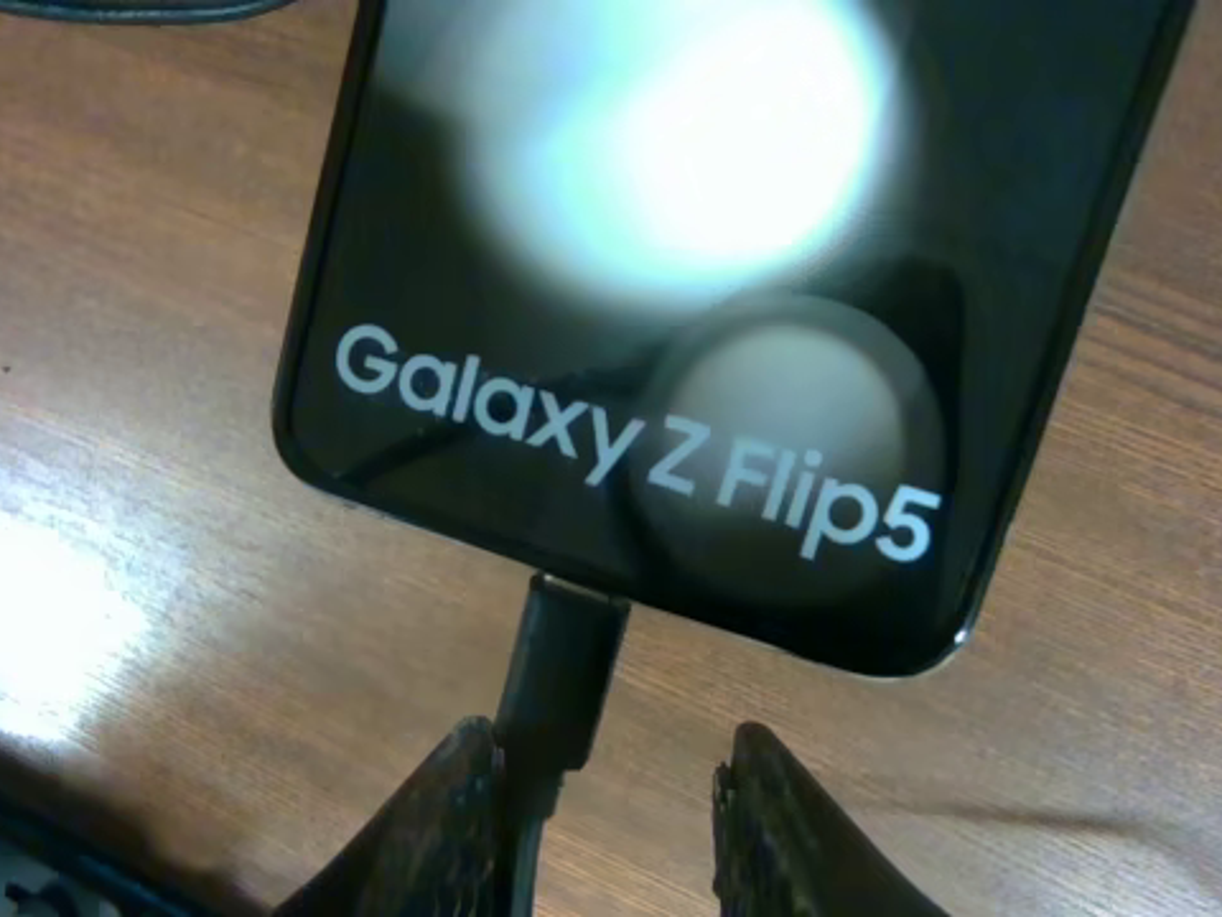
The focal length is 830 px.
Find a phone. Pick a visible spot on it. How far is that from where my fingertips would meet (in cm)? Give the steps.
Where the fingertips would meet: at (620, 760), depth ≈ 9.5 cm
Phone: at (711, 227), depth ≈ 7.5 cm
Ahead = object depth - fingertip depth = 7.5 - 9.5 = -2.0 cm
Right of the fingertips ≈ 0.8 cm
Down from the fingertips ≈ -5.5 cm
Distance = √(ahead² + right² + down²) = √((-2.0)² + 0.8² + (-5.5)²) = 5.9 cm
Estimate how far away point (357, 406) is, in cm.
8.0
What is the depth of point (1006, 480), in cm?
7.1
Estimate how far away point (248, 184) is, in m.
0.352
